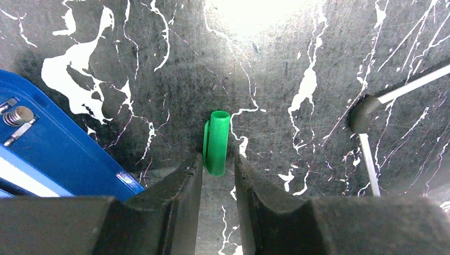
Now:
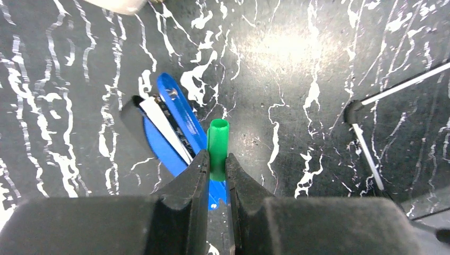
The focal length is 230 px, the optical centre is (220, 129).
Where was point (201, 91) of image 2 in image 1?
[95, 95]
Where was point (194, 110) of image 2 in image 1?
[90, 130]
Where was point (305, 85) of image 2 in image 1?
[294, 74]
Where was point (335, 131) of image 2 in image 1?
[330, 140]
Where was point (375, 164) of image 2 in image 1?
[375, 173]
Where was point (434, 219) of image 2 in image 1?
hidden
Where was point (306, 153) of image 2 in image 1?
[287, 173]
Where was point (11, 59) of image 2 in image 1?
out of view
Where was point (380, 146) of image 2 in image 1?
[385, 152]
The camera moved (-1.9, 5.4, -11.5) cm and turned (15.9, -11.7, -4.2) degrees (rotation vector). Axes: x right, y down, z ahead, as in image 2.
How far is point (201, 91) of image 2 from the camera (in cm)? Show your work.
Same point in image 1: (95, 95)
Lens distortion: small
With the camera's turn undone = (95, 95) rotated by (-15.9, 11.7, 4.2) degrees = (151, 153)
Parallax in y = 153 - 91 = 62 px
Pixels from centre = 153 - 129 = 24 px
Depth = (focal length × move down - pixels from centre × move ahead) / parallax = (230 × 5.4 - 24 × (-11.5)) / 62 = (1242 - (-276)) / 62 = 1518 / 62 = 24.5 cm
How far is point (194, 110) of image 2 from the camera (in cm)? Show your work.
Same point in image 1: (90, 130)
Lens distortion: small
With the camera's turn undone = (90, 130) rotated by (-15.9, 11.7, 4.2) degrees = (141, 185)
Parallax in y = 185 - 110 = 75 px
Pixels from centre = 185 - 129 = 56 px
Depth = (focal length × move down - pixels from centre × move ahead) / parallax = (230 × 5.4 - 56 × (-11.5)) / 75 = (1242 - (-644)) / 75 = 1886 / 75 = 25.1 cm
